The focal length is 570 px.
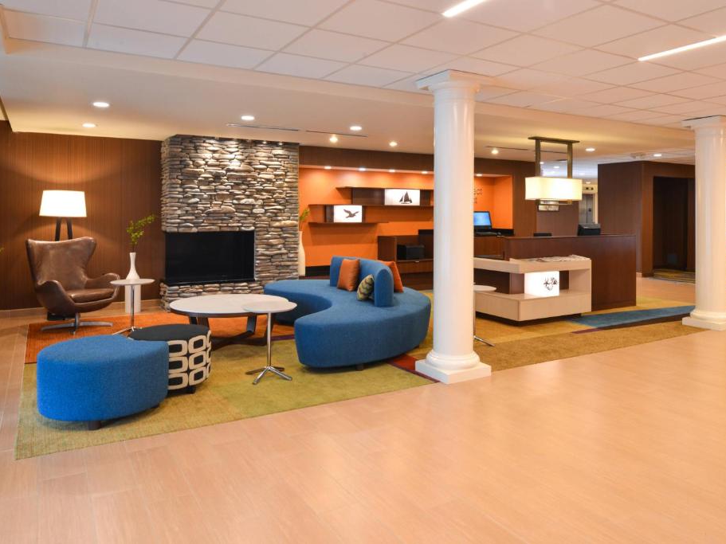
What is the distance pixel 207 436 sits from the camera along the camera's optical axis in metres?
3.65

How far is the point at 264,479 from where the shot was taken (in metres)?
3.05

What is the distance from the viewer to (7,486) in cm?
299

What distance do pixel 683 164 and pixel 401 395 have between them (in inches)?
481

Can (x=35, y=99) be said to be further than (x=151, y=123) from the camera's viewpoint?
No

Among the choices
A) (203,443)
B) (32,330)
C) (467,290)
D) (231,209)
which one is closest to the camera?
(203,443)

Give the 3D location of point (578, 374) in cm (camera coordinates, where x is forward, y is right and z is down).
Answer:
(513, 194, 92)

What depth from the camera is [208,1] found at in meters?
3.43

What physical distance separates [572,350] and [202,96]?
460 centimetres

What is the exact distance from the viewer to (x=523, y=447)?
3.50 m

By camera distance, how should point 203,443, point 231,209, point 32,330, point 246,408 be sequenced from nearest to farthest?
1. point 203,443
2. point 246,408
3. point 32,330
4. point 231,209

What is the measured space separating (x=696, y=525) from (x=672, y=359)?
350 cm

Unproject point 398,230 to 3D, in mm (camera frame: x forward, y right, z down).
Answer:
(11353, 713, -821)

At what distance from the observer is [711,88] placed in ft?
18.3

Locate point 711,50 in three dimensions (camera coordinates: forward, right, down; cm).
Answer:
(435, 266, -169)

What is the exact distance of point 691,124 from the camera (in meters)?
7.40

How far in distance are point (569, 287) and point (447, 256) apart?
12.7ft

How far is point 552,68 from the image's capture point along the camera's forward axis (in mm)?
4872

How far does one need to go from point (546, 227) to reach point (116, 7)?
1280 centimetres

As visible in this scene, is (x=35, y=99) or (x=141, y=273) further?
(x=141, y=273)

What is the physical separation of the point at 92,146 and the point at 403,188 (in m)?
5.55

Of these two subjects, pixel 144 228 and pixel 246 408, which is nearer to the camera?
pixel 246 408

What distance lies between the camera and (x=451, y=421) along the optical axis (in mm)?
3959
